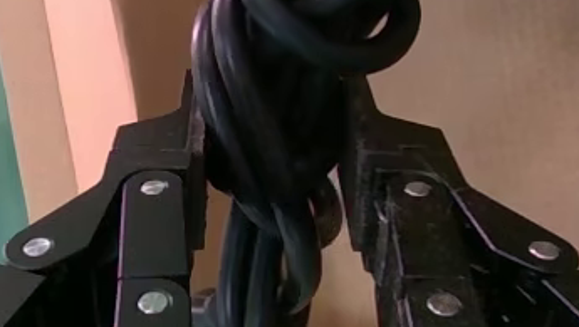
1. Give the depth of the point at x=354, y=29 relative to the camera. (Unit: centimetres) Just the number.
13.5
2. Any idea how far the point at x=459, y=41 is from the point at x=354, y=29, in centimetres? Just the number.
10.6
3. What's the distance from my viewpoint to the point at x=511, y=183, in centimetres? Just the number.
23.4
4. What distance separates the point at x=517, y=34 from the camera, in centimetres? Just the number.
21.7
